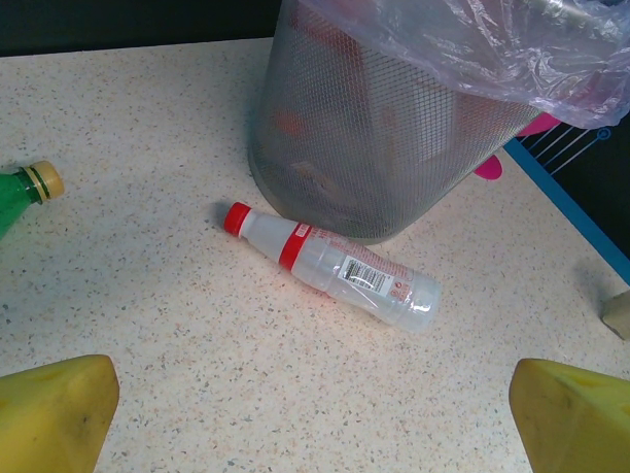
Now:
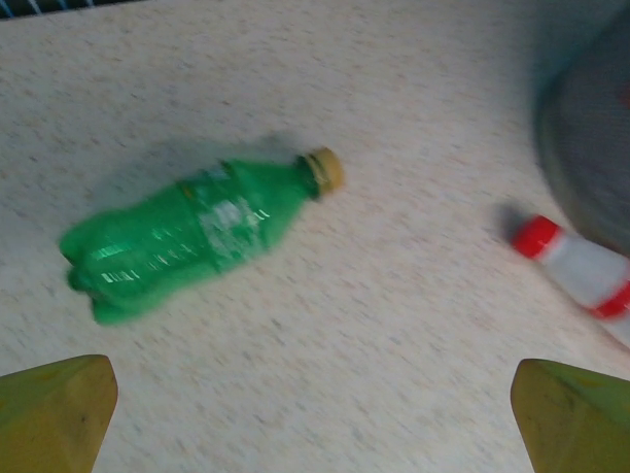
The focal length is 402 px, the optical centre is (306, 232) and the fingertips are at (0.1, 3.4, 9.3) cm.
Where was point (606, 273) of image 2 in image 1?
[282, 232]
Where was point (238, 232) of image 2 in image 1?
out of view
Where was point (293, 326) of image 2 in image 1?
[22, 306]
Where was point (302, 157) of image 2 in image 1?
[22, 169]
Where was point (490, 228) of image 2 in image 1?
[209, 219]
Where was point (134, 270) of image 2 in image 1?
out of view
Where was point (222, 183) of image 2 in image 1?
out of view
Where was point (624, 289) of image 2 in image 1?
[293, 240]
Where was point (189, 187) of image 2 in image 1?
out of view
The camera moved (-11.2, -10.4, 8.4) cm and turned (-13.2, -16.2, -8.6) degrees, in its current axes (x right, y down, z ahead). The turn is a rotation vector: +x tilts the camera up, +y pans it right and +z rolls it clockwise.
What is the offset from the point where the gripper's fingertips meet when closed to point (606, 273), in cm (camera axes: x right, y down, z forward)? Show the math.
Same point in image 1: (282, 232)
Lens distortion: small
With the camera's turn undone = (282, 232) rotated by (13.2, 16.2, 8.6) degrees = (406, 141)
Disparity in x = 406 - 606 = -200 px
Pixels from centre = 406 - 306 = 100 px
Depth = (focal length * move right - pixels from centre * move ahead) / disparity = (402 * (-11.2) - 100 * 8.4) / (-200) = (-4502.4 - 840) / (-200) = -5342.4 / (-200) = 26.7 cm
Right of the camera: about 20.2 cm
Down from the camera: about 2.8 cm
Offset = (right, down, depth) - fingertips = (20.2, 2.8, 26.7) - (0.1, 3.4, 9.3) = (20.1, -0.6, 17.4) cm
Between the fingers? no
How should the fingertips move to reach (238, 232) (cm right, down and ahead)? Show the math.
Same point in image 1: out of view, so can't triangulate
Estimated depth: about 21.1 cm
Right of the camera = (x - centre x) * depth / focal length = (238 - 306) * 21.1 / 402 = -3.6 cm
Down from the camera = (y - centre y) * depth / focal length = (232 - 232) * 21.1 / 402 = 0.0 cm
Offset = (right, down, depth) - fingertips = (-3.6, 0.0, 21.1) - (0.1, 3.4, 9.3) = (-3.7, -3.4, 11.8) cm
Between the fingers? no
